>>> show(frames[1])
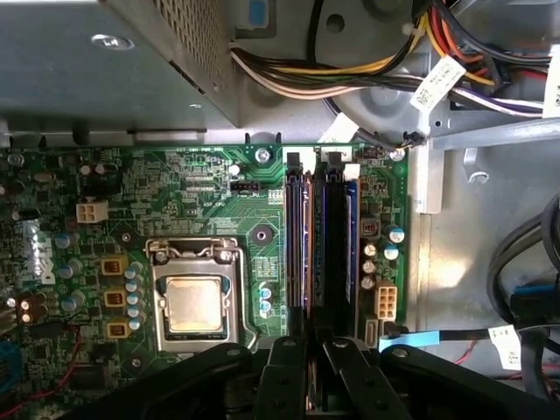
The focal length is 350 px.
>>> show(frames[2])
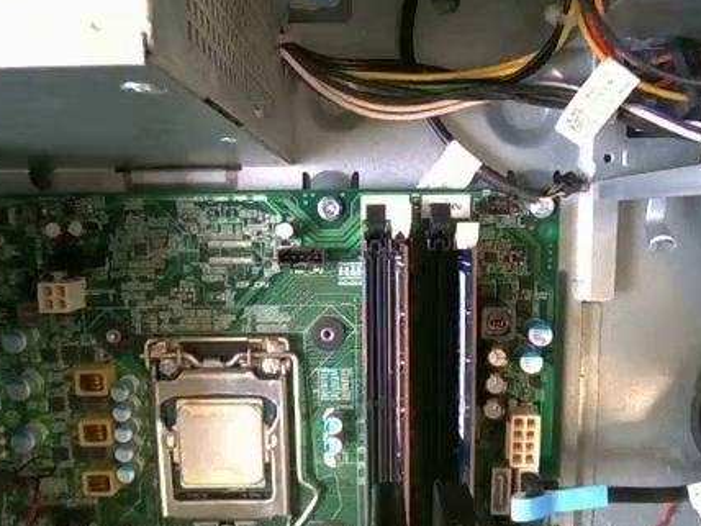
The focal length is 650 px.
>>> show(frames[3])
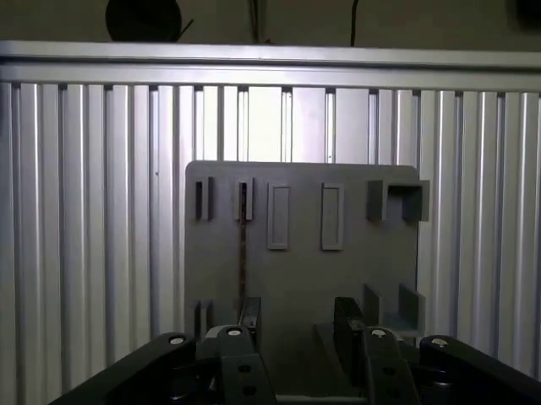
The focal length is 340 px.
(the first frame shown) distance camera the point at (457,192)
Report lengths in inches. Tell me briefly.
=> Maybe 8.0in.
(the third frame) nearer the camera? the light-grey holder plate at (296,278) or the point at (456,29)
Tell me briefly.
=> The closer one is the light-grey holder plate at (296,278).
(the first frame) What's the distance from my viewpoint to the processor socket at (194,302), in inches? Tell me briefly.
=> Estimated at 7.5in.
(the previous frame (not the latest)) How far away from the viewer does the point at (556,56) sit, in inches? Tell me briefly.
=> Around 8.7in.
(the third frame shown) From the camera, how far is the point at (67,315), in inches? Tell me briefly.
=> It's roughly 11.8in from the lens.
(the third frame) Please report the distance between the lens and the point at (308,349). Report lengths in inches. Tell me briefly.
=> About 11.8in from the camera.
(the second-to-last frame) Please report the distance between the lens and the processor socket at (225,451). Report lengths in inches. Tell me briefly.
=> 8.8in.
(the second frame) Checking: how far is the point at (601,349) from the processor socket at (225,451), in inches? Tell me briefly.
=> That's roughly 5.6in.
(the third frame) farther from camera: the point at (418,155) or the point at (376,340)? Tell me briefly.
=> The point at (418,155) is more distant.
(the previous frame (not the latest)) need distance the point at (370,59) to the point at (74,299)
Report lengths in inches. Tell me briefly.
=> It comes to 5.0in.
